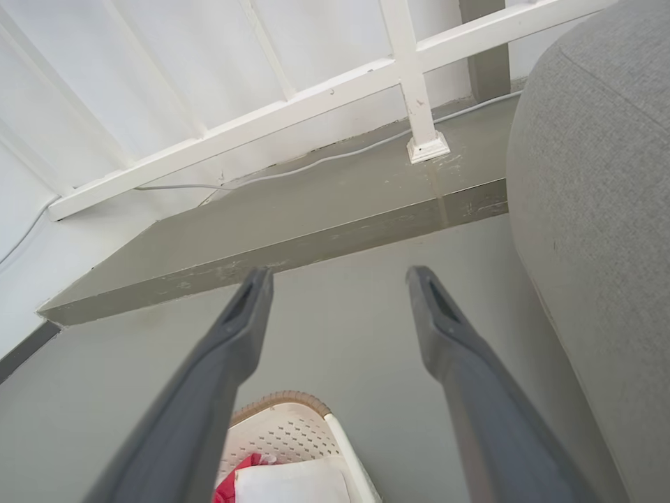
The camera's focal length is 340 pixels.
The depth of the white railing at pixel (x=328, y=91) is 56.2 cm.
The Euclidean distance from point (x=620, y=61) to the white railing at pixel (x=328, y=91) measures 43.4 cm.
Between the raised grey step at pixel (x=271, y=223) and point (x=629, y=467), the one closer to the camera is point (x=629, y=467).
